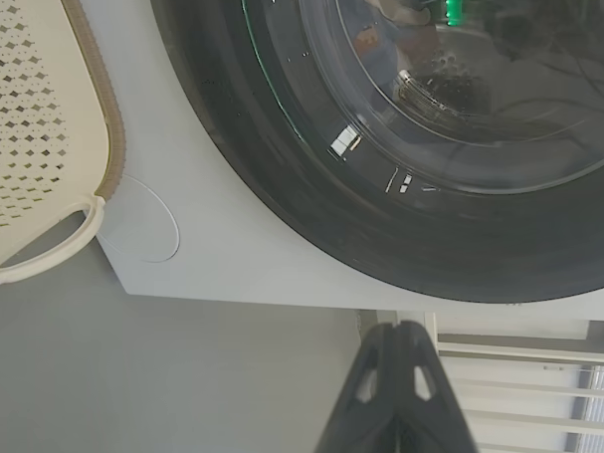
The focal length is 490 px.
What distance is the surface at <440, 222> from the camera at?

14.8 inches.

The surface at <313, 158> is how far from the camera?

15.3 inches.

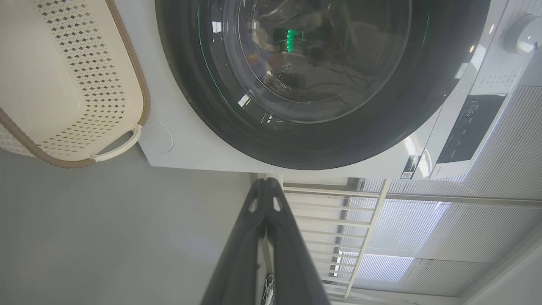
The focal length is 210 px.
What distance is the surface at <119, 57> from the camera at?

14.0 inches.

The surface at <349, 37> is how far from the camera?

12.8 inches.

